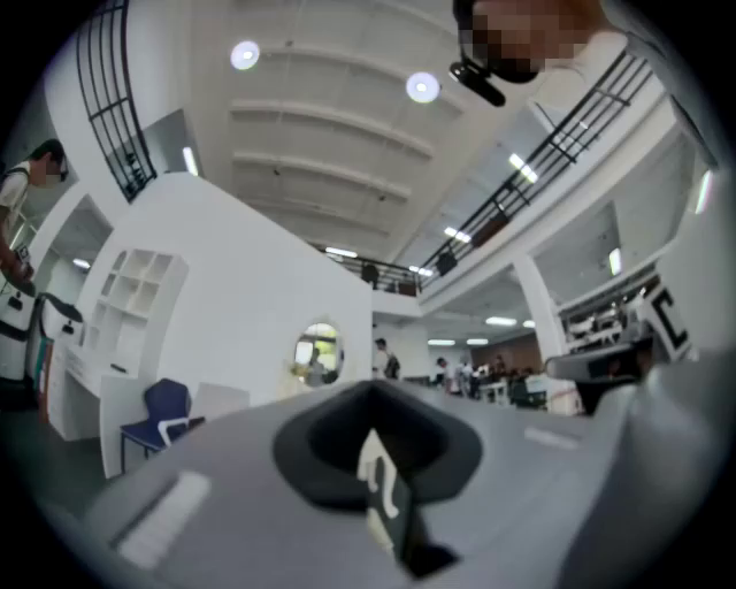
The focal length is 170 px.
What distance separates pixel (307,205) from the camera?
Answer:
Roughly 5.08 m.
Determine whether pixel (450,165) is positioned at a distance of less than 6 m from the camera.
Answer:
Yes.
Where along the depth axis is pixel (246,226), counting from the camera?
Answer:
Roughly 1.66 m.
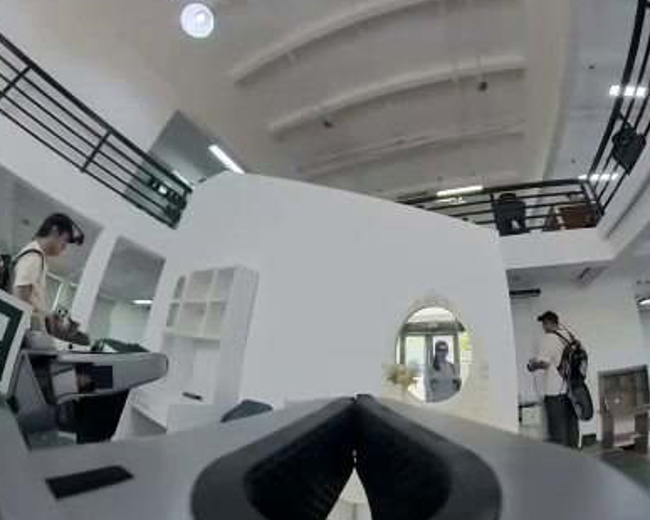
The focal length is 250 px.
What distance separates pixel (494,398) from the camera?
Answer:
Roughly 1.05 m.
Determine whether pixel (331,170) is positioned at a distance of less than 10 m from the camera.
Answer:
Yes.
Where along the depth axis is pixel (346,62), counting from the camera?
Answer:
Roughly 4.09 m.
